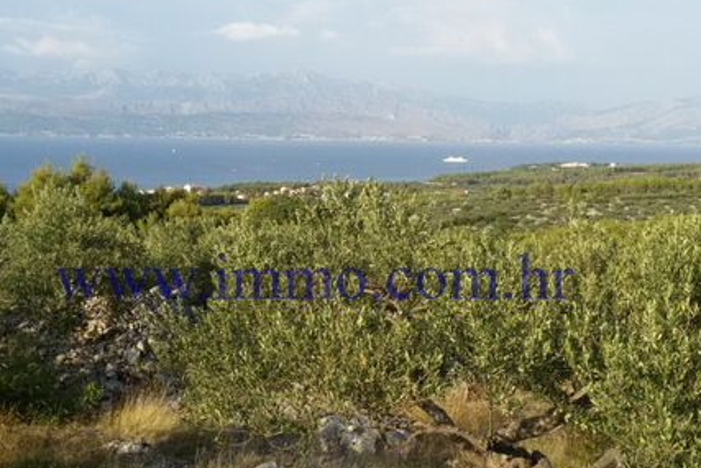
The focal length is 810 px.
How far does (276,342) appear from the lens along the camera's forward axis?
6532mm

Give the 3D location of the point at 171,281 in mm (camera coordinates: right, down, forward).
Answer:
(-3774, 1004, 16884)

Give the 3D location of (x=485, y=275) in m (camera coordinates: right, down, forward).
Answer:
(1.13, 0.35, 6.84)

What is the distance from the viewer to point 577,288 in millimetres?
7204

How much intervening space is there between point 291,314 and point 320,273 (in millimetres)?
461

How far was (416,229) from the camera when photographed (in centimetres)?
744

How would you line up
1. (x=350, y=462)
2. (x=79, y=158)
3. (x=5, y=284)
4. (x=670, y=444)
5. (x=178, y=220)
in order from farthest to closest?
(x=79, y=158)
(x=178, y=220)
(x=5, y=284)
(x=350, y=462)
(x=670, y=444)

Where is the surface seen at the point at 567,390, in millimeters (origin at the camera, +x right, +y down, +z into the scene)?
(1845, 1332, 6921)

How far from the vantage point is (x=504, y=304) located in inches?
249

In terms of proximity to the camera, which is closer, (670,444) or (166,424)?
(670,444)

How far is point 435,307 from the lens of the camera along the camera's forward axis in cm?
652

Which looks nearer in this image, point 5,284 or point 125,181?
point 5,284

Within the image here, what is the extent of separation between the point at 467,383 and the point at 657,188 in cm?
7784

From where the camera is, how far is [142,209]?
113ft

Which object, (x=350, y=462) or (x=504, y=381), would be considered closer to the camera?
(x=504, y=381)

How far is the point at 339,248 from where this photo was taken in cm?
731

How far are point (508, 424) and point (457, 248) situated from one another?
167cm

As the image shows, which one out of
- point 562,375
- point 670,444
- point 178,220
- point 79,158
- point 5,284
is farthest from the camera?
point 79,158

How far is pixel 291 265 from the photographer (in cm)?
746

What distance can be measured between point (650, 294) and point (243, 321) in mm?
3504

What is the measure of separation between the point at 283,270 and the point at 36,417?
590cm

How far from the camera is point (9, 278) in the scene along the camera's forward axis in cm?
1420

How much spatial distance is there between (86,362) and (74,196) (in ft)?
12.7
